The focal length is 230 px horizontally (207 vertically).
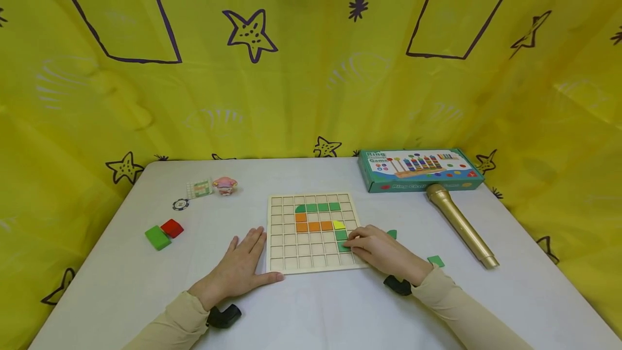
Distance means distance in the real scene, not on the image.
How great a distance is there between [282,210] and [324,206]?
0.108 m

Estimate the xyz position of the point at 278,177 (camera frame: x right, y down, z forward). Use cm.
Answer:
(-8.5, 0.7, 66.8)

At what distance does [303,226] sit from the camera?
1.795 ft

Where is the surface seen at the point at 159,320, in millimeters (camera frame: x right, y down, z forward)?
(-221, 241, 344)

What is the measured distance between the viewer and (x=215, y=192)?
0.622 m

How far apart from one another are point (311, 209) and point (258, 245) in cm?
16.1

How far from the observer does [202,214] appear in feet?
1.858

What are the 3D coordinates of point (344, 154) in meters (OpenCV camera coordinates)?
(0.119, -0.076, 0.729)

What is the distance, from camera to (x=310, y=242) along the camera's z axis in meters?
0.518

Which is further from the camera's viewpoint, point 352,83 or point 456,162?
point 456,162

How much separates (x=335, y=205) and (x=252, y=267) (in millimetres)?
257

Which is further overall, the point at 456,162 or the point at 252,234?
the point at 456,162

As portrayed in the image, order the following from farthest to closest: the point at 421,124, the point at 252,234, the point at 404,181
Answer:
1. the point at 421,124
2. the point at 404,181
3. the point at 252,234

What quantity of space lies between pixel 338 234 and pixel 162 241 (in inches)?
15.41

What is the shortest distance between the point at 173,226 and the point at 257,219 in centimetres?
18.6

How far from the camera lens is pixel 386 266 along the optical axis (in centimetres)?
41.2

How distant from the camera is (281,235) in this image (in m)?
0.529

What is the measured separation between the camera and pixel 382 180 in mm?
597

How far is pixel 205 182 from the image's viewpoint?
2.120 feet

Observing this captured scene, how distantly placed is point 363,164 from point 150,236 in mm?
570

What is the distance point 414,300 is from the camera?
1.414 feet

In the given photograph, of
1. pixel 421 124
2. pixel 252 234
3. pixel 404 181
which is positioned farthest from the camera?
pixel 421 124

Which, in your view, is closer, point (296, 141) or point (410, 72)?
point (410, 72)
